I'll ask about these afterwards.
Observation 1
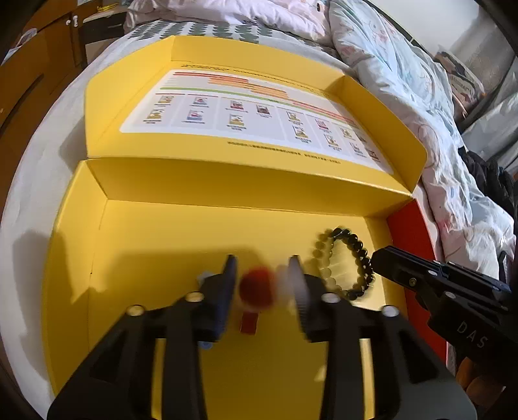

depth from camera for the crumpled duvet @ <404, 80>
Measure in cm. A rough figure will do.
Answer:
66
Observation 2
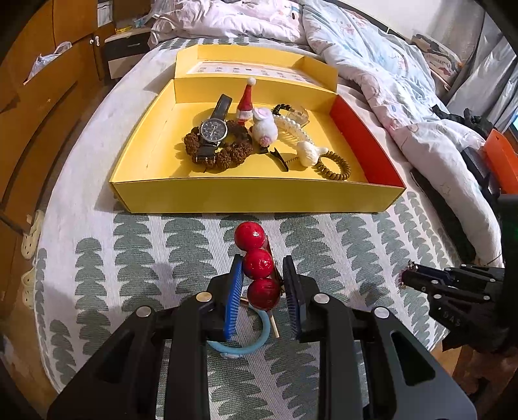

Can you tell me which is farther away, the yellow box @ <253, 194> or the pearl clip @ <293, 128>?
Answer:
pearl clip
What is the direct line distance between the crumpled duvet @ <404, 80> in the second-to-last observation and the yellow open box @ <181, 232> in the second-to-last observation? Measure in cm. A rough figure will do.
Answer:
118
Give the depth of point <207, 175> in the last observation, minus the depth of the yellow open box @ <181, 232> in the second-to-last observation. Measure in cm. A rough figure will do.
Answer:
8
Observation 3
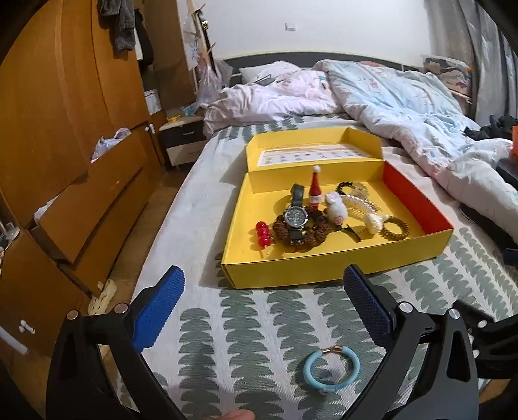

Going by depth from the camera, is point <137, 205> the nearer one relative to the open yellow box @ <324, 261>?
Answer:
No
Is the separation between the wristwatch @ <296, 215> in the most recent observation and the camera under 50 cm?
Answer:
Yes
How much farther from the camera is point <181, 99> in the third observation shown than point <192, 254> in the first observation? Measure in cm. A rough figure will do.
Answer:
136
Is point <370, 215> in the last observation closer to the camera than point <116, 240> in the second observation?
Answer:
No
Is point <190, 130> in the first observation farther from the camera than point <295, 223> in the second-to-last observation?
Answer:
No
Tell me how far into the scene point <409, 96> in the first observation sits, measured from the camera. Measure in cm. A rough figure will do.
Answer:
49
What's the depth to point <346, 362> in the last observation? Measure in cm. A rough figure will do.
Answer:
16
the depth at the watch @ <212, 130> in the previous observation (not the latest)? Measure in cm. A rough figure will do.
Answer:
25
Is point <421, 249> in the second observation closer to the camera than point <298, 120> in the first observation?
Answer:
No
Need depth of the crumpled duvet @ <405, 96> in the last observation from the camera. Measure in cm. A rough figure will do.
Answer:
88
